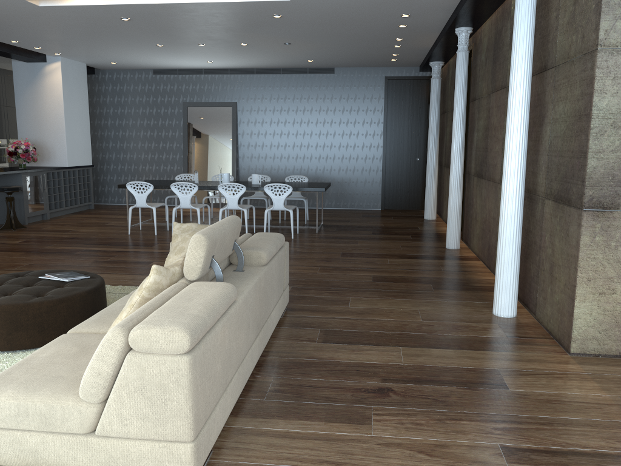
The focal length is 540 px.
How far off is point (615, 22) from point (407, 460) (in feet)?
9.38

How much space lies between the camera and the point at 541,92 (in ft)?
14.5

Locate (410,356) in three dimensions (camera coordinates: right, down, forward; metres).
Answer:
(0.67, 0.83, 3.64)

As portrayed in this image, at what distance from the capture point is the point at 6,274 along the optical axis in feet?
14.2

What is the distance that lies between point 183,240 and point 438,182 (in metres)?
7.65

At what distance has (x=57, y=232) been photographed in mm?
8553

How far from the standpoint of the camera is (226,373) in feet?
8.66

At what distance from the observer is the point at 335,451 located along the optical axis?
8.24 feet

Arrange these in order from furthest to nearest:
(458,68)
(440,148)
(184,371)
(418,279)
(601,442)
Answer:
(440,148), (458,68), (418,279), (601,442), (184,371)

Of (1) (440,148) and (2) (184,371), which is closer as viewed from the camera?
(2) (184,371)

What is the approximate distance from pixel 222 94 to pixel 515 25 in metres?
8.42

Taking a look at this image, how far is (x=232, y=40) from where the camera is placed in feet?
27.7

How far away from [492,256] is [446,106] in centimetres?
483

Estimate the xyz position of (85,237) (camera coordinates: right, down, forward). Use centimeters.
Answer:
(-338, 7, 808)

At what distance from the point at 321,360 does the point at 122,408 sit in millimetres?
1626

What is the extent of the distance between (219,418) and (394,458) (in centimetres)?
83

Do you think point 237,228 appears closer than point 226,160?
Yes

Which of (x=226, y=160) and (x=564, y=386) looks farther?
(x=226, y=160)

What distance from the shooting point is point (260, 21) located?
7092 millimetres

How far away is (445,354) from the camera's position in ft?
12.0

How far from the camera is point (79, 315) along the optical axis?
3829 mm

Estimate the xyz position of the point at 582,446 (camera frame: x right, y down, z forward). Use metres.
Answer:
(1.30, 1.02, 2.56)

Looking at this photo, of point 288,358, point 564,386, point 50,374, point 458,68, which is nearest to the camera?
point 50,374
